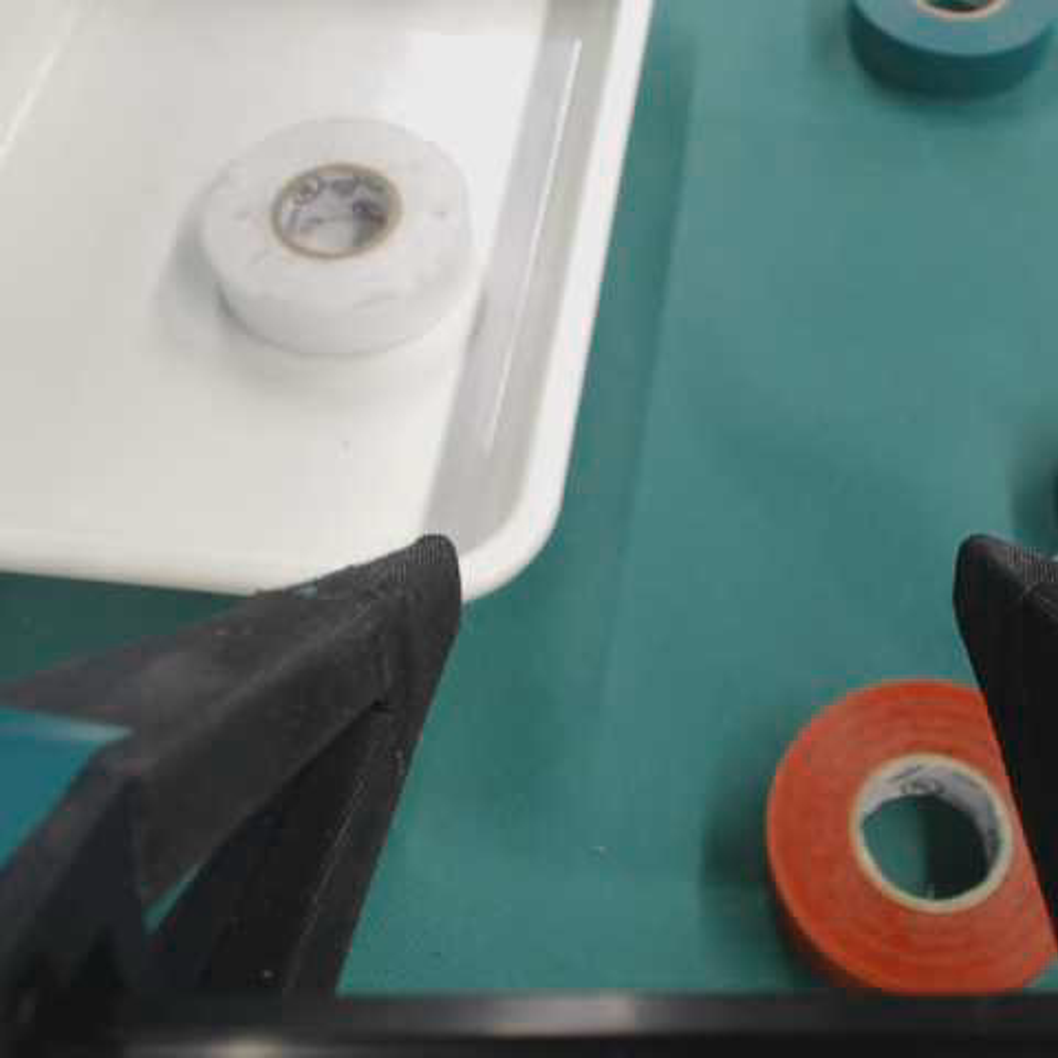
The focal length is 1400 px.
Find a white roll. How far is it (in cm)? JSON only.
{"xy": [338, 232], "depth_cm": 41.9}
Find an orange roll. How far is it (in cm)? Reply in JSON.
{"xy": [918, 834], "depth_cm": 33.1}
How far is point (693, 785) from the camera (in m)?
0.338
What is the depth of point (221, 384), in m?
0.394
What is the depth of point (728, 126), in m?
0.454
